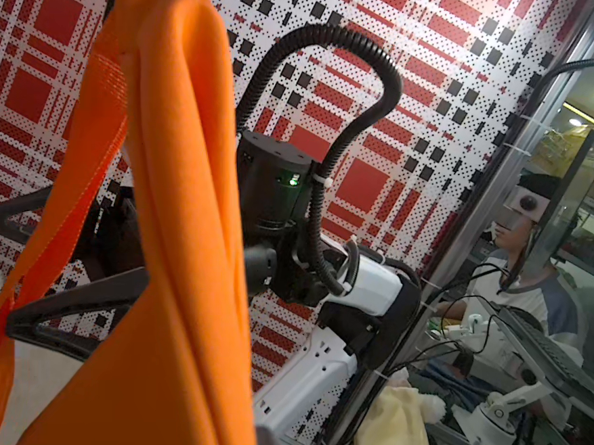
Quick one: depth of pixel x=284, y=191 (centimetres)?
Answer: Approx. 32.7 cm
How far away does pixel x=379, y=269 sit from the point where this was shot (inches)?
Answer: Approx. 21.9 in
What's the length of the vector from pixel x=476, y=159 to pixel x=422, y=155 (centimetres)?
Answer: Approx. 8.9 cm
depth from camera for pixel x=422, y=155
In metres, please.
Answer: Approx. 0.811 m
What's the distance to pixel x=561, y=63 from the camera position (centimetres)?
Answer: Approx. 77.8 cm
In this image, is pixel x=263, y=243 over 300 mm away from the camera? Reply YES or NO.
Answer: YES
